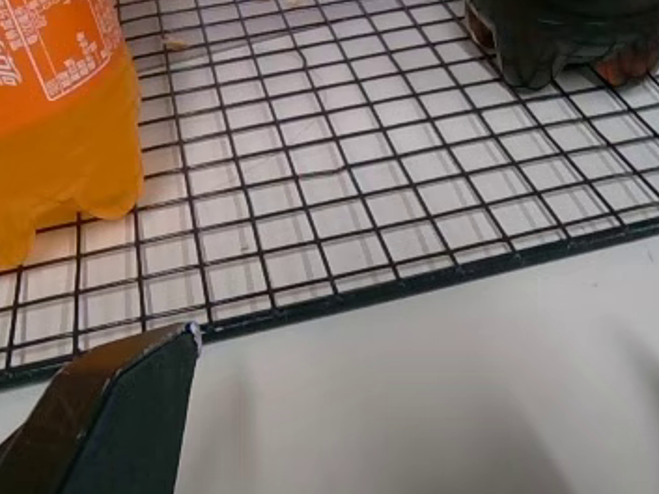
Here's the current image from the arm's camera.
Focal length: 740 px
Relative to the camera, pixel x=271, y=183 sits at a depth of 189 millimeters.
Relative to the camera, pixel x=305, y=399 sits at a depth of 140 millimeters.
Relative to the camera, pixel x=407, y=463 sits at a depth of 128 millimeters.
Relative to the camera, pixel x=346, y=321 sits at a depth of 153 millimeters.
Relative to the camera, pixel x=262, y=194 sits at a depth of 186 millimeters.
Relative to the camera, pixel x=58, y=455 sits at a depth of 68 millimeters.
